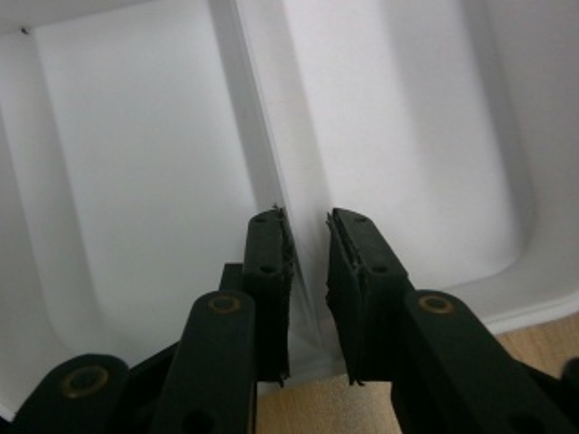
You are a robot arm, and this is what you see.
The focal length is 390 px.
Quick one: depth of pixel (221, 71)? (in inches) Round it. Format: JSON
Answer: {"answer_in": 4}
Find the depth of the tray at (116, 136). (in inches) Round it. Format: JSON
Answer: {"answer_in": 4}
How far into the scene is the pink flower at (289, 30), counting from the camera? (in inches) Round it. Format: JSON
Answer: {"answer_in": null}
